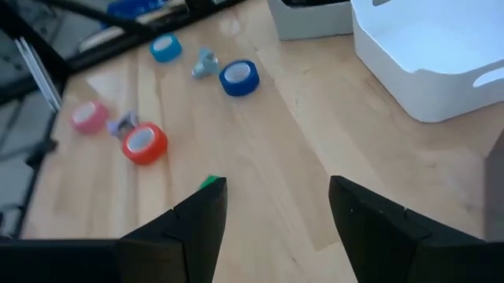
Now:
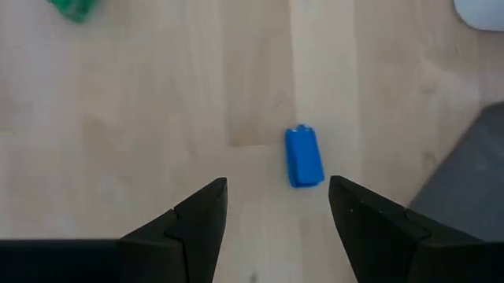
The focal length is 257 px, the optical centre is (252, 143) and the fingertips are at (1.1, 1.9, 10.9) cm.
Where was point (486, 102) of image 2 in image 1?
[483, 155]
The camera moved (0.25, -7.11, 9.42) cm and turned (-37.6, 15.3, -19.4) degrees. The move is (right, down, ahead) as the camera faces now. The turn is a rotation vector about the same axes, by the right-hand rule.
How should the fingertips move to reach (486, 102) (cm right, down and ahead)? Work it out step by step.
Match in image 1: (483, 155)
Lens distortion: small
With the camera's turn undone = (483, 155) rotated by (37.6, -15.3, 19.4) degrees = (408, 49)
Shift in x = 408 - 486 = -78 px
Pixels from centre = 408 - 252 = 156 px
Depth = (focal length * move right - pixels from centre * move ahead) / shift = (257 * 0.25 - 156 * 9.42) / (-78) = (64.25 - 1469.52) / (-78) = -1405.27 / (-78) = 18.0 cm
Right of the camera ~ 16.6 cm
Down from the camera ~ -2.9 cm
From the fingertips = (right, down, depth) - fingertips = (16.6, -2.9, 18.0) - (1.1, 1.9, 10.9) = (15.5, -4.8, 7.1) cm
If I closed now, would that point be between the fingertips? no
